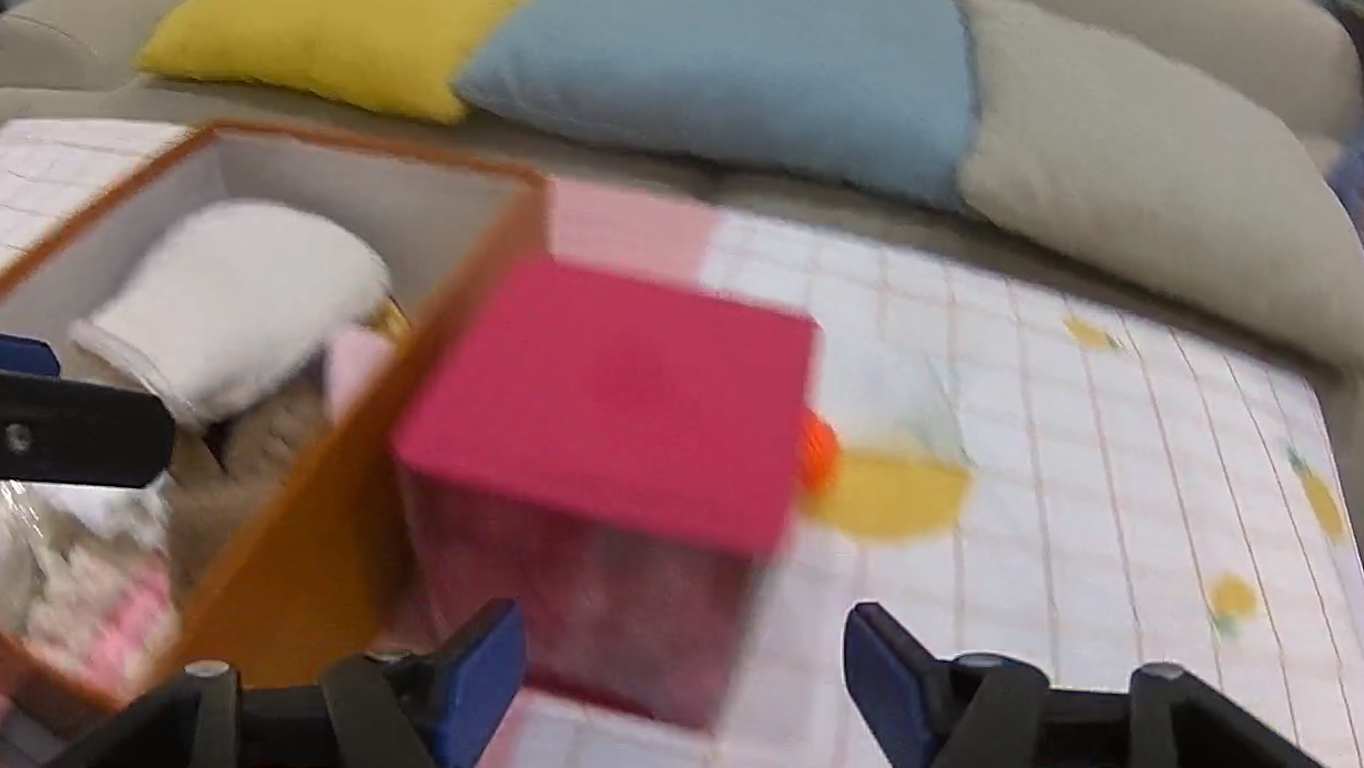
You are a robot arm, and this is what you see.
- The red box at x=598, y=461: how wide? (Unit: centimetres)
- roughly 12.0 centimetres
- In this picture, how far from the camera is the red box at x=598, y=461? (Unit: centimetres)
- Approximately 24.3 centimetres.
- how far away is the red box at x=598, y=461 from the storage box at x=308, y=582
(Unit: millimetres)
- Looks like 102 millimetres.
